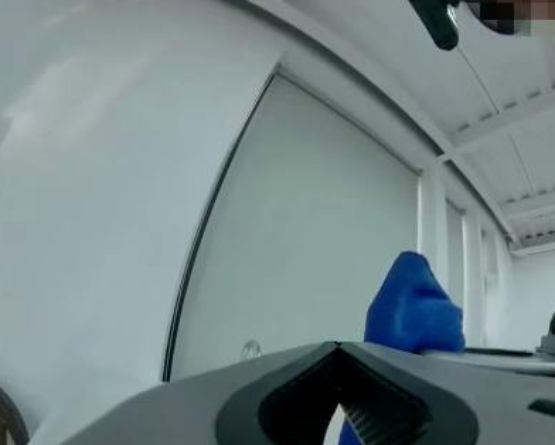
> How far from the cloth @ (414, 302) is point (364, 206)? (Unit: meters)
Close to 1.338 m.
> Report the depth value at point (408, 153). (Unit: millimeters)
Somewhere near 1660 mm.
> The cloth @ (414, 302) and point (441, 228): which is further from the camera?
Farther: point (441, 228)
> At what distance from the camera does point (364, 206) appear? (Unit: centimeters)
Point (364, 206) sits about 134.6 cm away.
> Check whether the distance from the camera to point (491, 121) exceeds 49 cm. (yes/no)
yes
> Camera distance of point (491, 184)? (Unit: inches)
Roughly 70.3 in.
